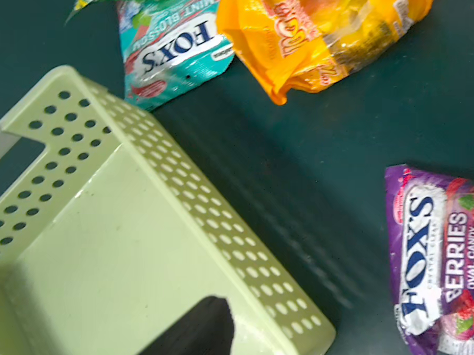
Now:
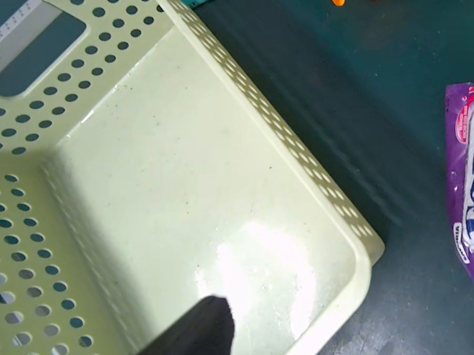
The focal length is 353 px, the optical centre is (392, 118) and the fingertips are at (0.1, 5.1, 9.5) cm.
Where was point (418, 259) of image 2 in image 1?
[368, 341]
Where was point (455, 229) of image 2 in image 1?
[395, 310]
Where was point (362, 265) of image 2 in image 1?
out of view
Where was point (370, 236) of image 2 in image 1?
[316, 327]
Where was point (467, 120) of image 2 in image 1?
[402, 202]
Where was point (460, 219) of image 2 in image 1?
[398, 301]
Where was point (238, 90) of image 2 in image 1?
[181, 197]
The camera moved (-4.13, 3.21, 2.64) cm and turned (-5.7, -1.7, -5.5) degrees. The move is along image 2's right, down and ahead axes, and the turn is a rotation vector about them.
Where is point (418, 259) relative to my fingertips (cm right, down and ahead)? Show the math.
Match in image 1: (368, 341)
Lens distortion: small
Without the rotation = (368, 341) rotated by (5.7, 1.7, 5.5) degrees = (361, 292)
Shift in x = 361 - 418 = -57 px
Pixels from centre = 361 - 392 = -31 px
Depth = (focal length * move right - pixels from centre * move ahead) / shift = (353 * (-4.13) - (-31) * 2.64) / (-57) = (-1457.89 - (-81.84)) / (-57) = -1376.05 / (-57) = 24.1 cm
Right of the camera ≈ 1.7 cm
Down from the camera ≈ 9.0 cm
Offset = (right, down, depth) - fingertips = (1.7, 9.0, 24.1) - (0.1, 5.1, 9.5) = (1.6, 3.9, 14.6) cm
Between the fingers? no
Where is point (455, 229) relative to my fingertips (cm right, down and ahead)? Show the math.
Match in image 1: (395, 310)
Lens distortion: small
Without the rotation = (395, 310) rotated by (5.7, 1.7, 5.5) degrees = (389, 267)
Shift in x = 389 - 455 = -66 px
Pixels from centre = 389 - 392 = -3 px
Depth = (focal length * move right - pixels from centre * move ahead) / shift = (353 * (-4.13) - (-3) * 2.64) / (-66) = (-1457.89 - (-7.92)) / (-66) = -1449.97 / (-66) = 22.0 cm
Right of the camera ≈ 3.9 cm
Down from the camera ≈ 6.4 cm
Offset = (right, down, depth) - fingertips = (3.9, 6.4, 22.0) - (0.1, 5.1, 9.5) = (3.8, 1.3, 12.5) cm
Between the fingers? no
